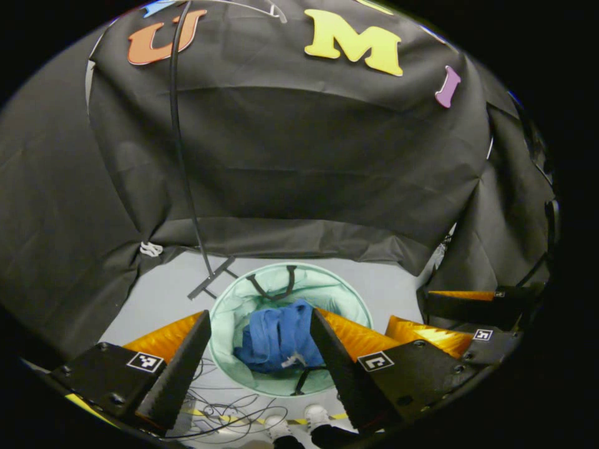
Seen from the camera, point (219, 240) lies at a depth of 78.2cm.
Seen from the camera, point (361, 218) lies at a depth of 84.3cm.
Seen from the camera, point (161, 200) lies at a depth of 67.2cm.
